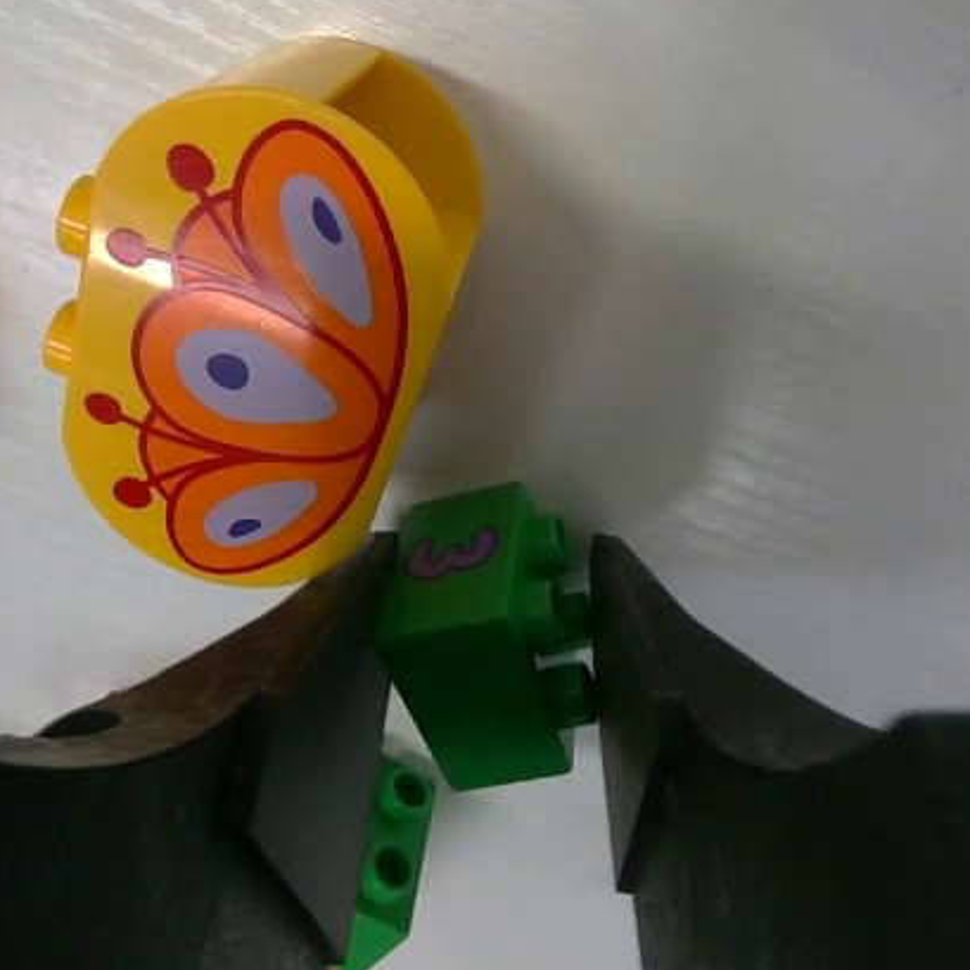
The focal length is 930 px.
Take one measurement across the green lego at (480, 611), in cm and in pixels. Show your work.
Real size ~ 4.3 cm
Edge pixels: (460, 494), (510, 781)
Apparent size = sqrt((510 - 460)**2 + (781 - 494)**2) = 291 px
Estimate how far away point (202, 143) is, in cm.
8.9
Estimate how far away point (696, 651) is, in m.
0.095
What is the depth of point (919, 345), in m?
0.128
